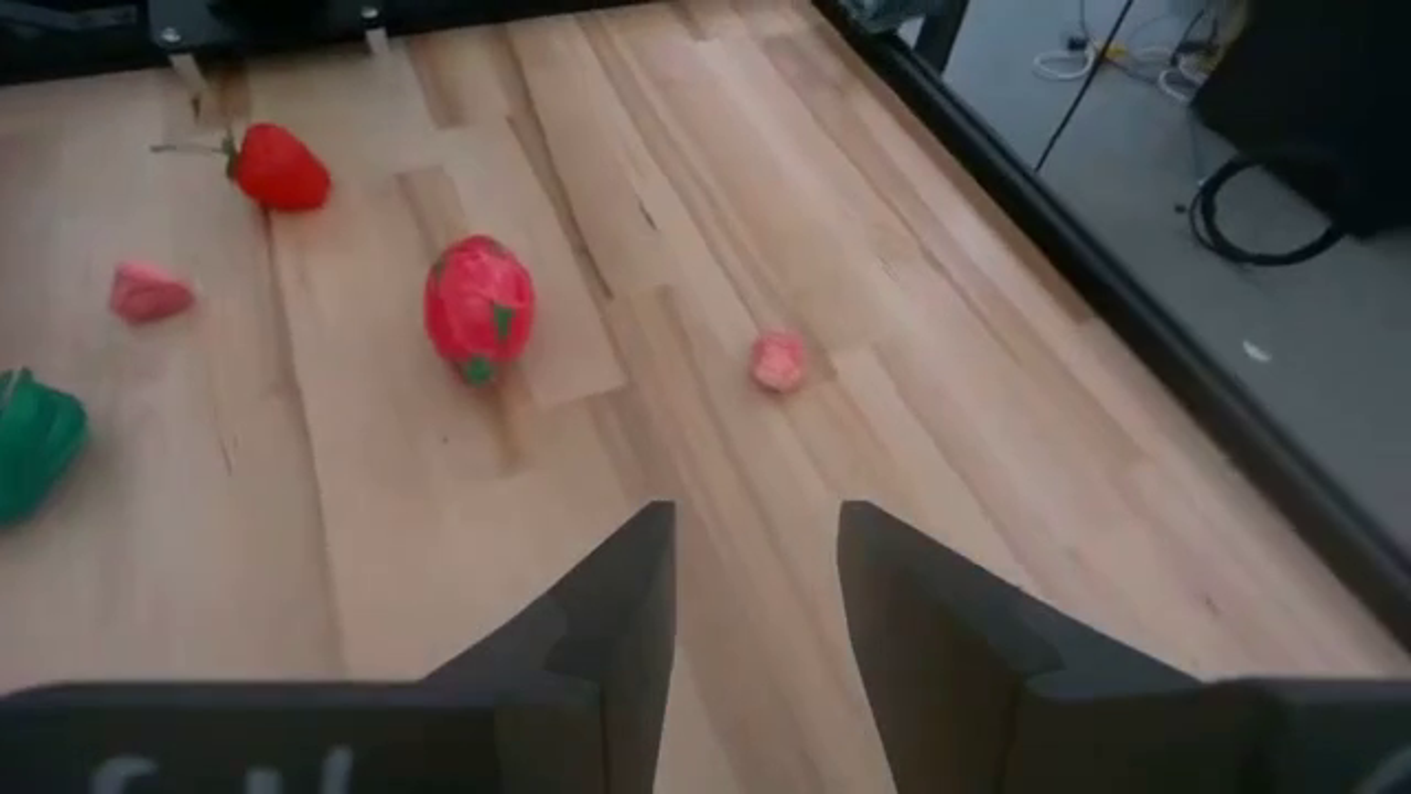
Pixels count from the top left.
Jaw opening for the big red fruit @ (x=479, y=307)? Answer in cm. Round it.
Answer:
The big red fruit @ (x=479, y=307): about 5 cm.
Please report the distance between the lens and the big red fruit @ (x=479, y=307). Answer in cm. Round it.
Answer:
I'd say 29 cm.
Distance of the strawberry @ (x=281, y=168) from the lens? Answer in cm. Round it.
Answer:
Roughly 35 cm from the viewpoint.
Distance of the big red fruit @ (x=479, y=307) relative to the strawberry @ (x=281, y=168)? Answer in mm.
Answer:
Estimated: 152 mm.
